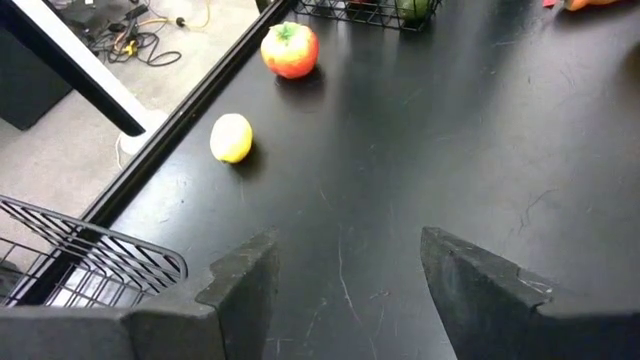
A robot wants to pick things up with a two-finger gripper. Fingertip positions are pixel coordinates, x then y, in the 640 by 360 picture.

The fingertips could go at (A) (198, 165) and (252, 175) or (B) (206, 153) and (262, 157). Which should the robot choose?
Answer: B

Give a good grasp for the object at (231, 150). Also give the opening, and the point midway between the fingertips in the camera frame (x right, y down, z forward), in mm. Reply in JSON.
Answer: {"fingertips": [[206, 157], [268, 132]], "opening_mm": 87, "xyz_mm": [-110, -49, 419]}

